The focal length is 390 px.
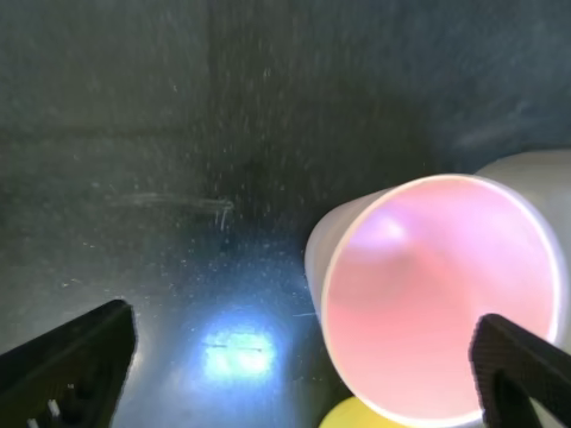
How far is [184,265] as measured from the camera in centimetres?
17.8

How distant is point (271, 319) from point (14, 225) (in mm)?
121

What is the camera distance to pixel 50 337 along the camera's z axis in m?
0.067

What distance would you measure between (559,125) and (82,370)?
0.822 ft

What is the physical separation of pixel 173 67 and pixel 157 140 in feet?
0.111

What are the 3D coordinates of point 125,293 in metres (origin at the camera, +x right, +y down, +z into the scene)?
(-0.072, 0.036, 0.173)

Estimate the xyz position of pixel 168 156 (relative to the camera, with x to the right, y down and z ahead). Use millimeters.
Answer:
(-53, -26, 174)

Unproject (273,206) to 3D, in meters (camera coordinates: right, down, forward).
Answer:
(-0.006, -0.004, 0.184)

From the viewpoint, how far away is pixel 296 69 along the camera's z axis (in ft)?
0.600

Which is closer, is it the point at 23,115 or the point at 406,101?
the point at 23,115

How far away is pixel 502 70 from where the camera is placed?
205 millimetres

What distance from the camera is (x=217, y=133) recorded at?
0.177 m

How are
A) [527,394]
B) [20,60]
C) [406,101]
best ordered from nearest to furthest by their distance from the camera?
[527,394]
[20,60]
[406,101]

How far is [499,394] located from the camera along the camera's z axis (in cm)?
7.5

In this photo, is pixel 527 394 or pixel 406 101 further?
pixel 406 101

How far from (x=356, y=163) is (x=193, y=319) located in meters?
0.108

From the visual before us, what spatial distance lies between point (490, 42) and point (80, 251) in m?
0.228

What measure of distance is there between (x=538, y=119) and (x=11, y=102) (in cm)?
25.9

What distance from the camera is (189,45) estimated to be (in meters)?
0.173

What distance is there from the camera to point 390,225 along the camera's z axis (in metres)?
0.188

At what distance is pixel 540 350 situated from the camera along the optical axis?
67mm

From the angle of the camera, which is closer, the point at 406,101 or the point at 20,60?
the point at 20,60

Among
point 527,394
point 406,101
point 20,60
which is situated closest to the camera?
point 527,394
